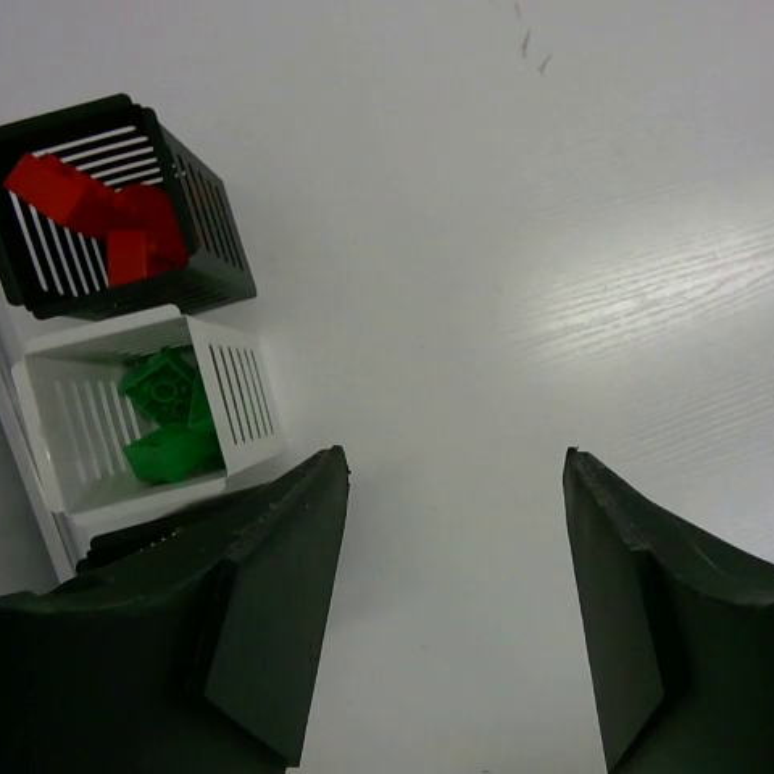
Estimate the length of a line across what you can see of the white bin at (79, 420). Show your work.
Real size ≈ 8.7 cm
Edge pixels: (124, 316), (174, 506)
Size in pixels = √((174 - 124)² + (506 - 316)²) = 196 px
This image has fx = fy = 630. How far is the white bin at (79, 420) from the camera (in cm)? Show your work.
Distance = focal length · real size / size in pixels = 630 · 8.7 / 196 = 28.0 cm
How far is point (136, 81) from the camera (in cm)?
37.6
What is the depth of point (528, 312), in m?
0.391
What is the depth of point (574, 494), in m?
0.133
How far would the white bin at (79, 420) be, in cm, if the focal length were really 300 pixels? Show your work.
Distance = focal length · real size / size in pixels = 300 · 8.7 / 196 = 13.3 cm
